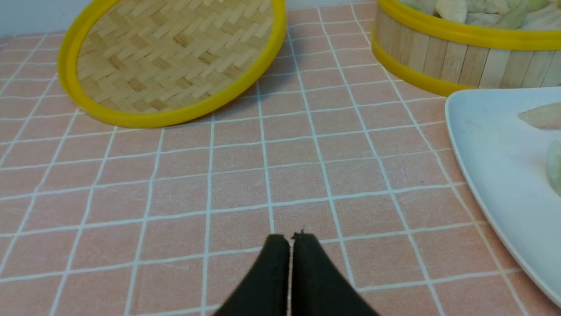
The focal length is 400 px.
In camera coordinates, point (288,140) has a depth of 0.359 m.
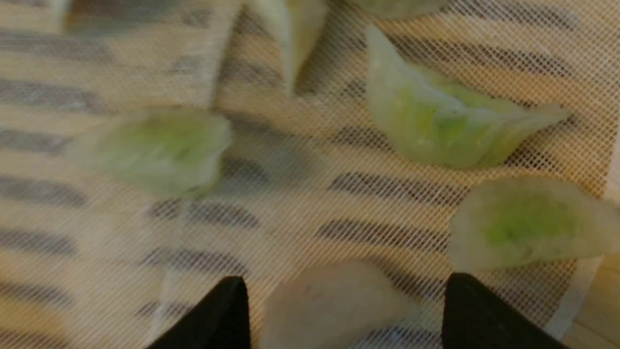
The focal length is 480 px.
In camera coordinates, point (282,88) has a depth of 0.142 m.
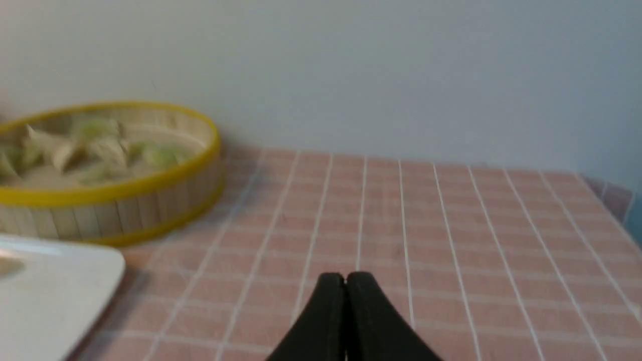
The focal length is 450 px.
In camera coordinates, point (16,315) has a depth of 0.355 m.
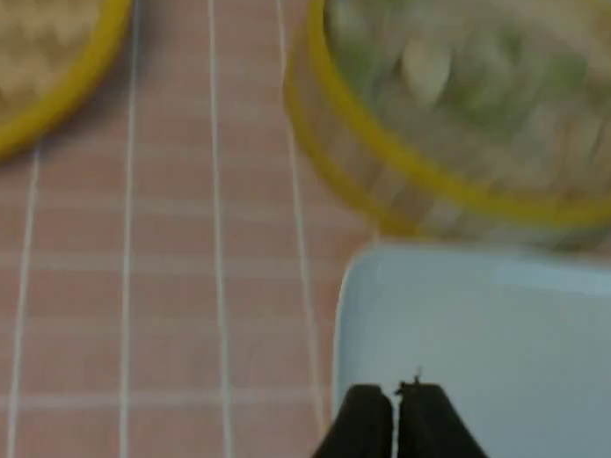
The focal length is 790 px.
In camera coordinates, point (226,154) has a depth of 0.491 m.
